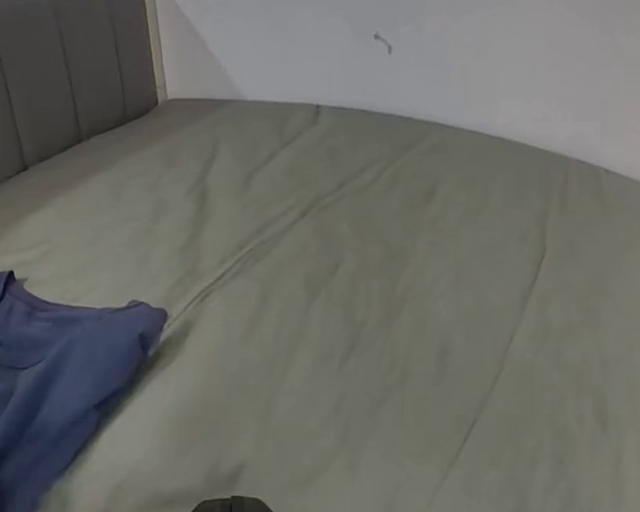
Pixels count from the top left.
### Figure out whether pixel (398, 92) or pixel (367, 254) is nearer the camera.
pixel (367, 254)

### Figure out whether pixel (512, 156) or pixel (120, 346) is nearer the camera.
pixel (120, 346)

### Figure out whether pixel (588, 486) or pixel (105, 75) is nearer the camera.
pixel (588, 486)

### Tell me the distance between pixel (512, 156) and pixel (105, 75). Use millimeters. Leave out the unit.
873

